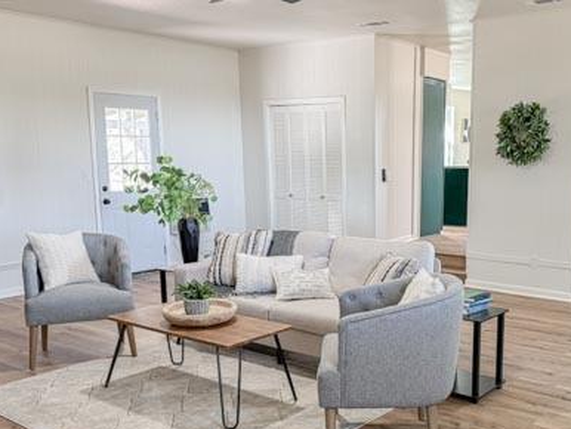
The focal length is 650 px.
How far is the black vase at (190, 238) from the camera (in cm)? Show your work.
Edge pixels: (188, 218), (191, 263)
Physical span: about 37.5 cm
Span in pixels = sqrt((191 - 188)^2 + (263 - 218)^2) = 45 px
Distance = focal length * physical span / span in pixels = 650 * 37.5 / 45 = 541.7 cm
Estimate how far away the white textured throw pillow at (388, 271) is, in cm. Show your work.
Edge pixels: (364, 280), (419, 267)
Physical span: about 35.6 cm
Span in pixels = sqrt((419 - 364)^2 + (280 - 267)^2) = 57 px
Distance = focal length * physical span / span in pixels = 650 * 35.6 / 57 = 406.0 cm
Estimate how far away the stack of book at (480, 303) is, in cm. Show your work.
Edge pixels: (464, 301), (492, 301)
Physical span: about 16.3 cm
Span in pixels = 492 - 464 = 28 px
Distance = focal length * physical span / span in pixels = 650 * 16.3 / 28 = 378.4 cm
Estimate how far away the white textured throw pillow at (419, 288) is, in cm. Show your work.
Edge pixels: (398, 302), (445, 286)
Physical span: about 24.6 cm
Span in pixels = sqrt((445 - 398)^2 + (302 - 286)^2) = 50 px
Distance = focal length * physical span / span in pixels = 650 * 24.6 / 50 = 319.8 cm
